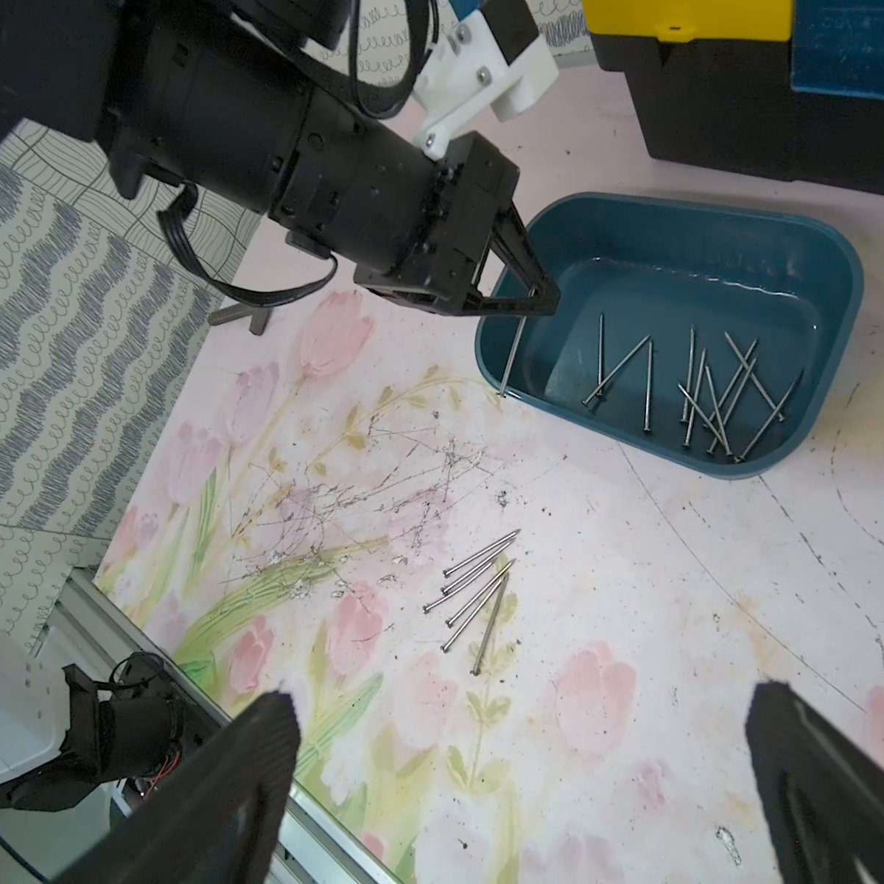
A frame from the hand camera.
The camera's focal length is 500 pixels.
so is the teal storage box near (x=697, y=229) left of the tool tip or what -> nope
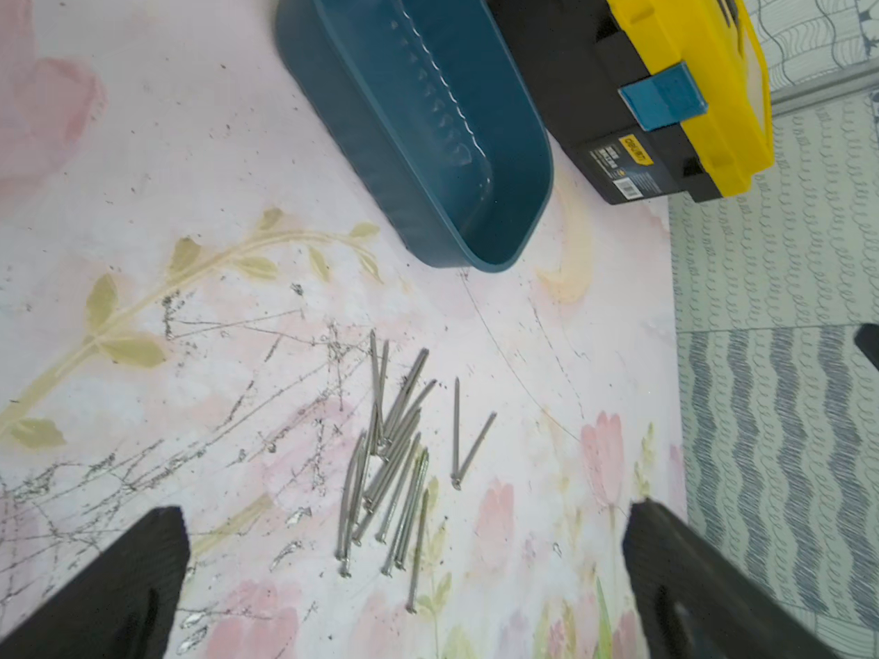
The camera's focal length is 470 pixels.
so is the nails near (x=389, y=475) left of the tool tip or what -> yep
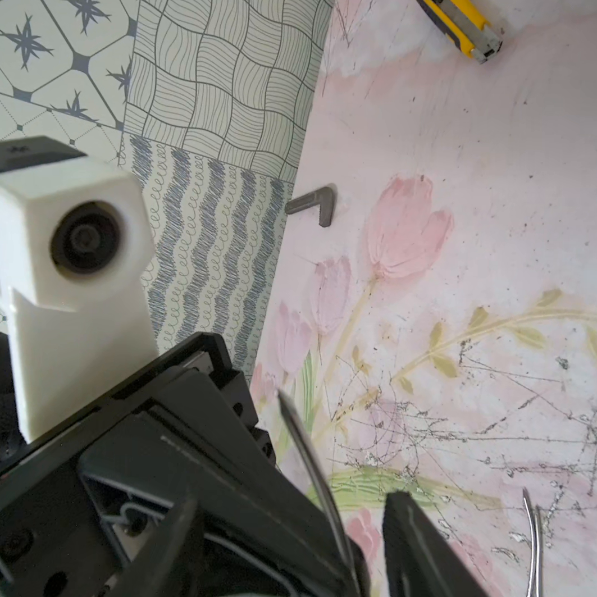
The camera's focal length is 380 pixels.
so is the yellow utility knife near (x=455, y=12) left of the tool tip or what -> nope
